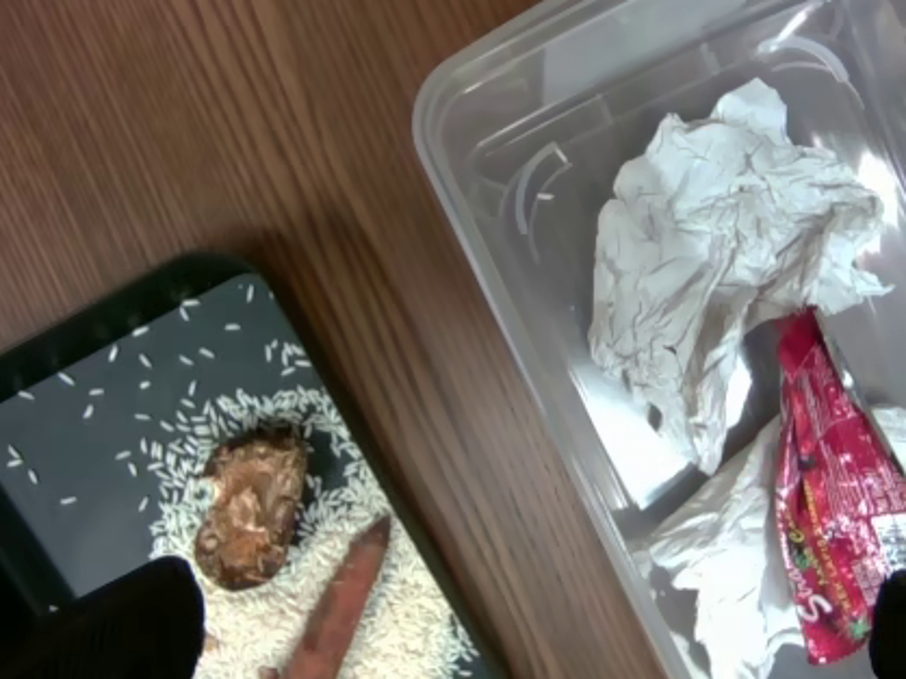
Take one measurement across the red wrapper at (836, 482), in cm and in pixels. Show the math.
Actual size ≈ 4.7 cm
Edges: (777, 497), (897, 467)
Size in the image = √((897 − 777)² + (497 − 467)²) = 124 px
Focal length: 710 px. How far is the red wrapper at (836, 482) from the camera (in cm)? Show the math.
Depth = focal length × actual size ÷ size in the image = 710 × 4.7 ÷ 124 = 26.9 cm
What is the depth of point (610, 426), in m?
0.307
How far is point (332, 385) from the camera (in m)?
0.295
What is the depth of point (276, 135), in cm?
28.8
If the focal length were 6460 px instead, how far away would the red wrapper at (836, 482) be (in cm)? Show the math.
Depth = focal length × actual size ÷ size in the image = 6460 × 4.7 ÷ 124 = 244.9 cm
